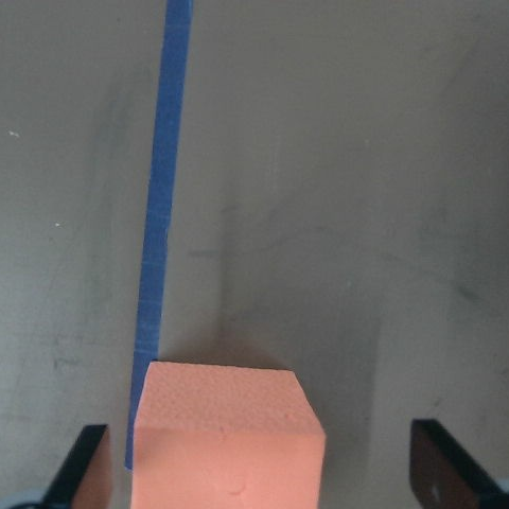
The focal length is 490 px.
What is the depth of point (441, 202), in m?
0.200
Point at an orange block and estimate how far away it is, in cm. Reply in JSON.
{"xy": [229, 437], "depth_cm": 14.7}
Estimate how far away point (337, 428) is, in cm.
21.0
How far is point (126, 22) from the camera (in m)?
0.190
